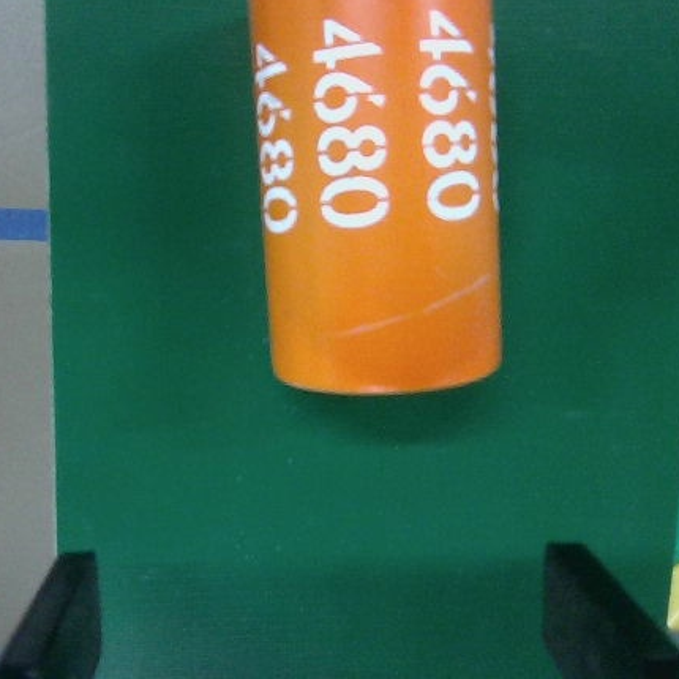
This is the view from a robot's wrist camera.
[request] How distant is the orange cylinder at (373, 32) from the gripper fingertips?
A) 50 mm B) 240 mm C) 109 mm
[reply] C
